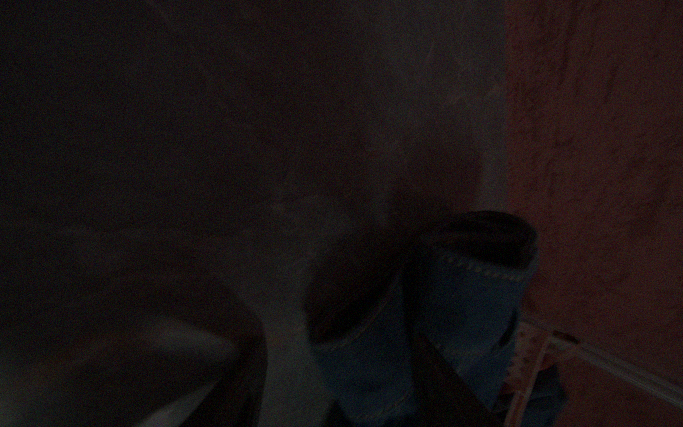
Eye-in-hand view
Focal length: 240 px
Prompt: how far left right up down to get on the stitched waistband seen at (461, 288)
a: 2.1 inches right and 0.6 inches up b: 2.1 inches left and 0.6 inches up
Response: a

